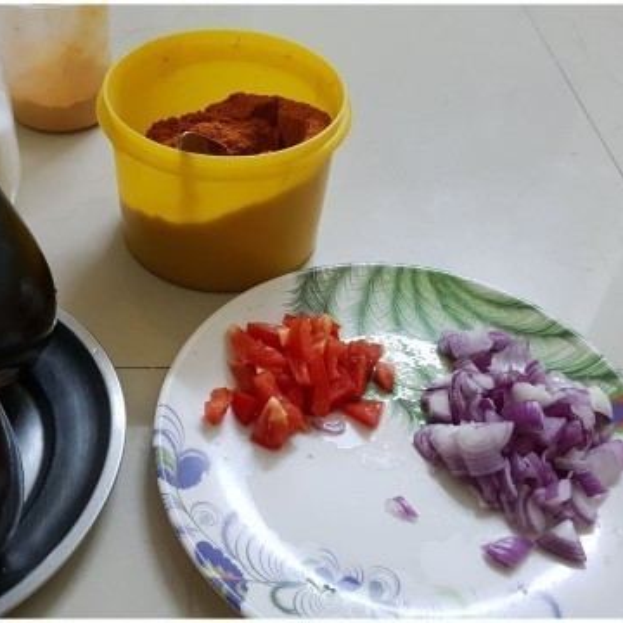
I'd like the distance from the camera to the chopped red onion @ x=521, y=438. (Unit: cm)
65.5 centimeters
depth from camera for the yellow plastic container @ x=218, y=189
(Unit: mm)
694 millimeters
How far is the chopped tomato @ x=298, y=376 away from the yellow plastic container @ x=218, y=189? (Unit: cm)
10.9 centimeters
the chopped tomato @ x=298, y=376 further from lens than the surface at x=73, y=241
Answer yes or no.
No
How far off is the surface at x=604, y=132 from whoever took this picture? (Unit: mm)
908 millimeters
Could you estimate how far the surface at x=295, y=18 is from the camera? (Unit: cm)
103.3 centimeters
